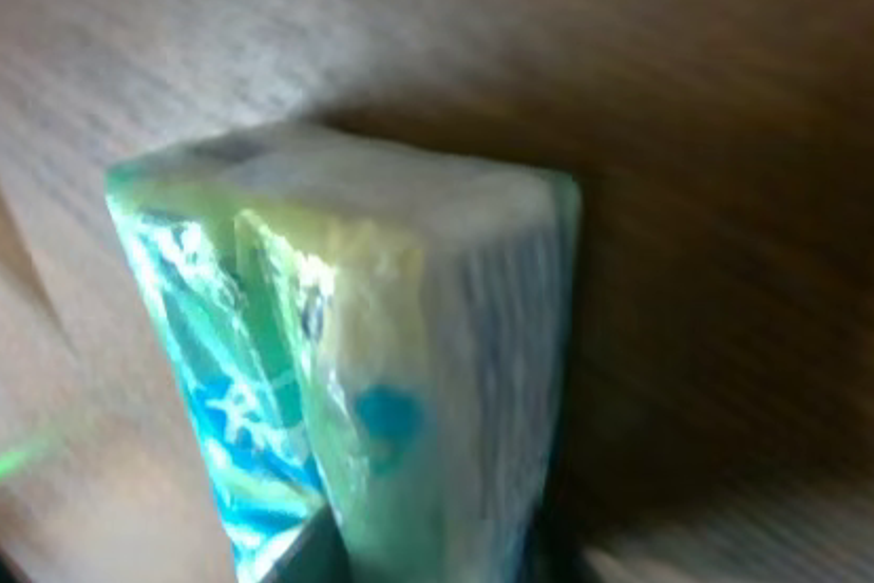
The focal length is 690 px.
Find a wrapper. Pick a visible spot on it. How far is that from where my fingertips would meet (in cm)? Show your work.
Where the fingertips would meet: at (429, 540), depth ≈ 9.5 cm
Wrapper: at (349, 260), depth ≈ 6.2 cm
Forward = object depth - fingertip depth = 6.2 - 9.5 = -3.3 cm
Right of the fingertips ≈ -0.7 cm
Down from the fingertips ≈ -3.7 cm
Distance = √(forward² + right² + down²) = √((-3.3)² + (-0.7)² + (-3.7)²) = 5.0 cm
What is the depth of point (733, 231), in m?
0.063
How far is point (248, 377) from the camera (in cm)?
8.3
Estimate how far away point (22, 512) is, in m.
0.300
